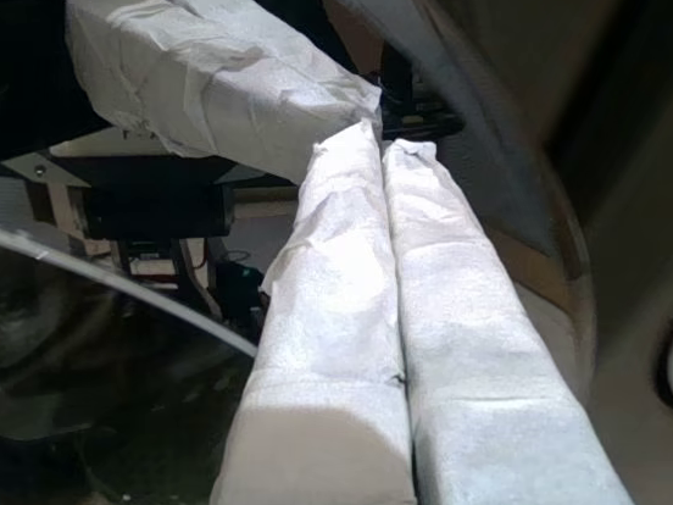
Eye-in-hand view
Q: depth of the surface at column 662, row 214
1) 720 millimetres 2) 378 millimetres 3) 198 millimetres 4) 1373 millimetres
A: 2)
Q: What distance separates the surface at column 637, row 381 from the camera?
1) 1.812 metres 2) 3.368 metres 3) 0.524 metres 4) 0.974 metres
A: 3)
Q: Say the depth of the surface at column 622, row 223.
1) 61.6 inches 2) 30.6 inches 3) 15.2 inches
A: 3)
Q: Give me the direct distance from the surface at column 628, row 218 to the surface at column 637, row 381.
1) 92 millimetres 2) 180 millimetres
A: 2)
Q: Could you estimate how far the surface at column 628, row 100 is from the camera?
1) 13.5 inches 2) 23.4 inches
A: 1)
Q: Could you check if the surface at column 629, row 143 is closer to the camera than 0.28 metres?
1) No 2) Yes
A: 1)
